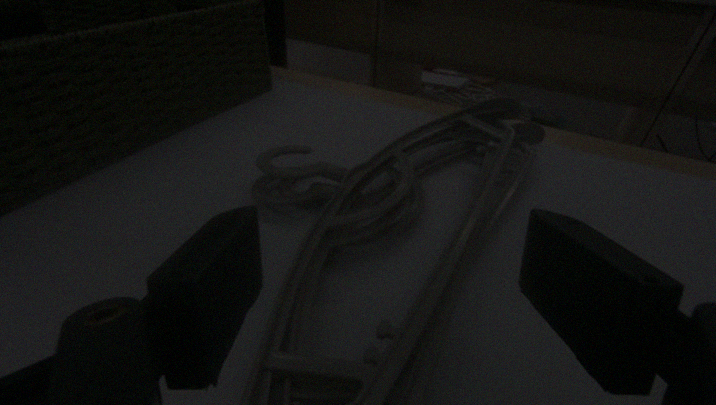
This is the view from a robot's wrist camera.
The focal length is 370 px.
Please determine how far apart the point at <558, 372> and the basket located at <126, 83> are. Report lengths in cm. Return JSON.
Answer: {"result_cm": 42.3}
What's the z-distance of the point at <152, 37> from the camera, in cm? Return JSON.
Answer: {"result_cm": 36.4}
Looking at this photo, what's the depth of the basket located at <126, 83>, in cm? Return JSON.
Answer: {"result_cm": 35.4}
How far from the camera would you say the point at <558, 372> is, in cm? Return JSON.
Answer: {"result_cm": 19.9}
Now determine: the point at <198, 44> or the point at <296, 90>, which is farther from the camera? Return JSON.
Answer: {"result": "point at <296, 90>"}
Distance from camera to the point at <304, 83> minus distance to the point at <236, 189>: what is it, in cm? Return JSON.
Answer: {"result_cm": 26.4}
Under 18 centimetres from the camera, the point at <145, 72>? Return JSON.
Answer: {"result": false}
